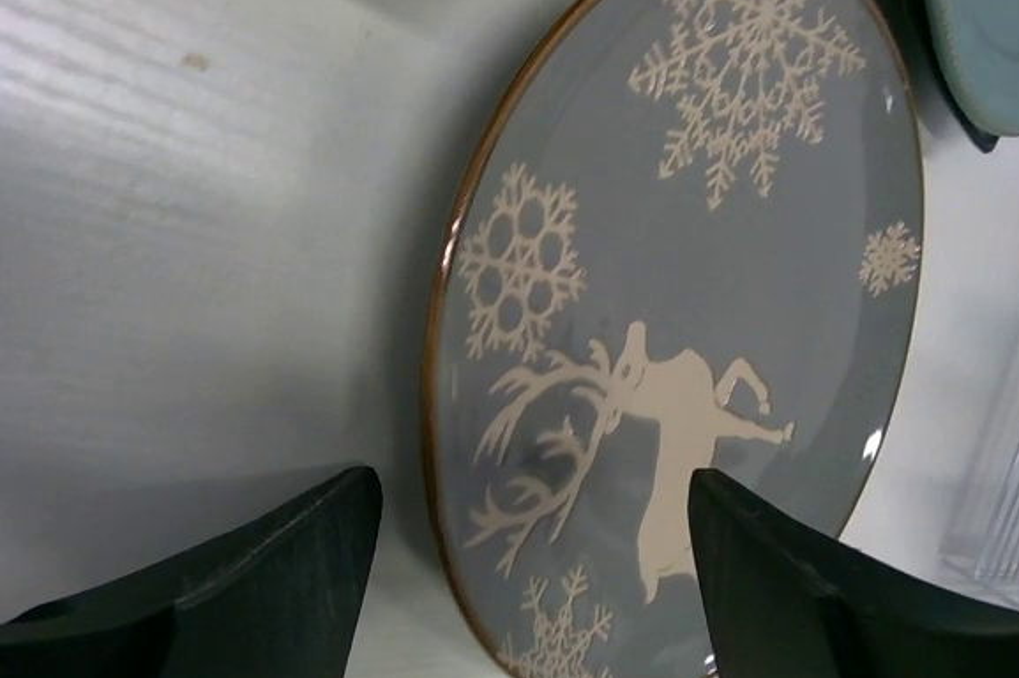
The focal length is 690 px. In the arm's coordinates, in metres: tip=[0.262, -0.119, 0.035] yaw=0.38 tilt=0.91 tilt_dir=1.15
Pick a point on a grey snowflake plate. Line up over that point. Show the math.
Grey snowflake plate: at (677, 285)
Going straight down, the gripper lands at: (506, 469)
Error right in the picture ≈ 0.065 m
Error up in the picture ≈ 0.034 m
Picture right, in the arm's axes = (cos(yaw), sin(yaw)) = (cos(0.38), sin(0.38)) = (0.929, 0.371)
Picture up, in the arm's axes = (-sin(yaw), cos(yaw)) = (-0.371, 0.929)
Move = error right × picture right + error up × picture up = 0.065 × (0.929, 0.371) + 0.034 × (-0.371, 0.929) = (0.048, 0.056) m
Target = tip + move = (0.262, -0.119) + (0.048, 0.056) = (0.310, -0.063) m
Length of the move = √(0.048² + 0.056²) = 0.074 m
Lined up before the move (within 0.02 m)? 0.074 ≥ 0.02, so no
